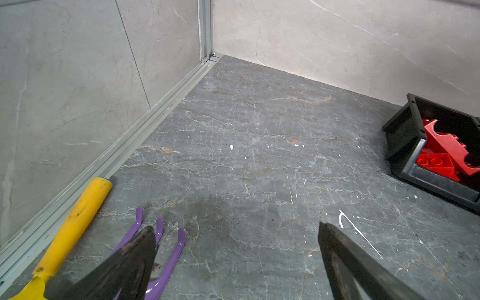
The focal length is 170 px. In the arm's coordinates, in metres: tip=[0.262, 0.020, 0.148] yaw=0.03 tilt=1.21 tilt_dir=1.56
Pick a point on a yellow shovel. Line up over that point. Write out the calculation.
Yellow shovel: pixel (75, 220)
Spot straight below the gripper: (226, 274)
Gap right in the picture: about -0.174 m
Gap up in the picture: about 0.042 m
Picture right, in the arm's axes = (cos(yaw), sin(yaw)) = (cos(0.03), sin(0.03)) = (1.000, 0.030)
Picture up, in the arm's axes = (-sin(yaw), cos(yaw)) = (-0.030, 1.000)
Move = gap right * picture right + gap up * picture up = -0.174 * (1.000, 0.030) + 0.042 * (-0.030, 1.000) = (-0.175, 0.037) m
Target = tip + move = (0.262, 0.020) + (-0.175, 0.037) = (0.087, 0.057) m
Length of the move = sqrt((-0.175)^2 + 0.037^2) = 0.179 m
Lined up already (within 0.02 m)? 0.179 >= 0.02, so no
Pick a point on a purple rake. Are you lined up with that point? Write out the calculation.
Purple rake: pixel (174, 260)
Spot straight below the gripper: (226, 274)
Gap right in the picture: about -0.063 m
Gap up in the picture: about 0.013 m
Picture right, in the arm's axes = (cos(yaw), sin(yaw)) = (cos(0.03), sin(0.03)) = (1.000, 0.030)
Picture up, in the arm's axes = (-sin(yaw), cos(yaw)) = (-0.030, 1.000)
Move = gap right * picture right + gap up * picture up = -0.063 * (1.000, 0.030) + 0.013 * (-0.030, 1.000) = (-0.063, 0.011) m
Target = tip + move = (0.262, 0.020) + (-0.063, 0.011) = (0.199, 0.031) m
Length of the move = sqrt((-0.063)^2 + 0.011^2) = 0.064 m
Lined up (within 0.02 m)? 0.064 >= 0.02, so no
